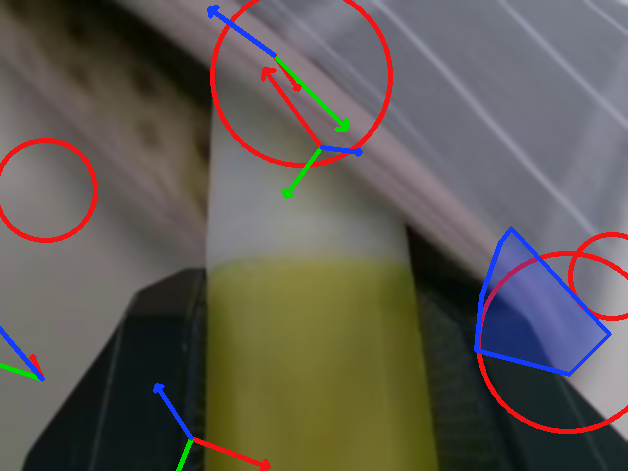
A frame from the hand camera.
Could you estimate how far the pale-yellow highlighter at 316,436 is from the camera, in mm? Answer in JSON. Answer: {"result_mm": 78}
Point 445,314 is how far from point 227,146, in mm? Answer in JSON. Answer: {"result_mm": 35}
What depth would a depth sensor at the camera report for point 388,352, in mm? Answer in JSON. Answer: {"result_mm": 84}
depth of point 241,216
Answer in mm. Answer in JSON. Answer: {"result_mm": 91}
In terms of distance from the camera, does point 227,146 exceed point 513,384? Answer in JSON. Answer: {"result": true}
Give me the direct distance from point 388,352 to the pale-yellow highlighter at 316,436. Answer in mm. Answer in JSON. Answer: {"result_mm": 12}
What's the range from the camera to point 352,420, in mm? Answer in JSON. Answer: {"result_mm": 79}
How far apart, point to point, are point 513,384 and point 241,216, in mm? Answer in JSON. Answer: {"result_mm": 37}
